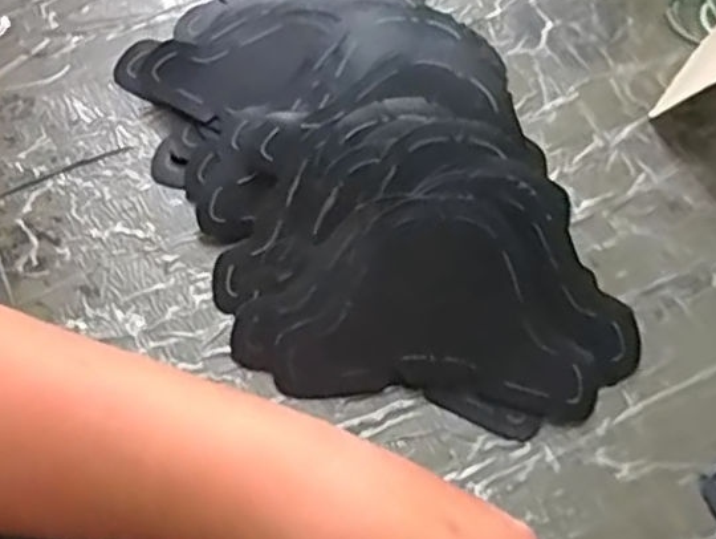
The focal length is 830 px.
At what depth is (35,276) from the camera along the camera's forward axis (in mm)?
375

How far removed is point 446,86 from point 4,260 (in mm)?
224

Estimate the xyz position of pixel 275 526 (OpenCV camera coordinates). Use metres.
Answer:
(-0.026, 0.078, 0.256)

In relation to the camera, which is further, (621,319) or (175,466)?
(621,319)

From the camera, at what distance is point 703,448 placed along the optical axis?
38.3 cm

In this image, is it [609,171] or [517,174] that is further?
[609,171]

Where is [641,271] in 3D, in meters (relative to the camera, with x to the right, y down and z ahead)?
(0.129, 0.000, 0.415)

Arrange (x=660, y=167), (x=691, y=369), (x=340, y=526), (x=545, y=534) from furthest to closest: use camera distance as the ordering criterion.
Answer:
(x=660, y=167) → (x=691, y=369) → (x=545, y=534) → (x=340, y=526)

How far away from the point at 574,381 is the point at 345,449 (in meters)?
0.137

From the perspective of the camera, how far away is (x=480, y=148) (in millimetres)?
378

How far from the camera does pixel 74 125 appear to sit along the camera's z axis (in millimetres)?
412

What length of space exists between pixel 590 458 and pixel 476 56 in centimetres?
18.4

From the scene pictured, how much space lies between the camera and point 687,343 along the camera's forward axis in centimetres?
40.2

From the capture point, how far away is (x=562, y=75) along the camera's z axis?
459 mm

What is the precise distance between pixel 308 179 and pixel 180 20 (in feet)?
0.458

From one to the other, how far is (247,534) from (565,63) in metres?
0.316

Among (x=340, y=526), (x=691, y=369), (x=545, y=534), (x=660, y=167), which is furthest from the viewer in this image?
(x=660, y=167)

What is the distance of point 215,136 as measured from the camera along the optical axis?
40.4cm

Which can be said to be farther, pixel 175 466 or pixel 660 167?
pixel 660 167

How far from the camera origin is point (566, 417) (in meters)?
0.381

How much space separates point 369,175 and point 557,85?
13.9 cm

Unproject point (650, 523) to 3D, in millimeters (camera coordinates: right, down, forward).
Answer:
(115, 102, 367)

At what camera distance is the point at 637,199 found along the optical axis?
0.430m
